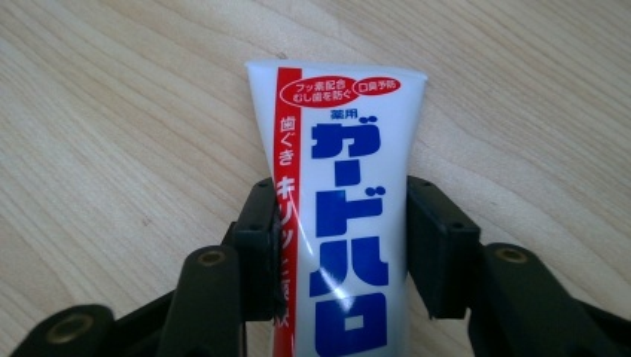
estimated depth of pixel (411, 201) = 82 millimetres
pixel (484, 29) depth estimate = 123 millimetres
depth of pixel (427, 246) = 74 millimetres
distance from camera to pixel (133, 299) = 108 millimetres
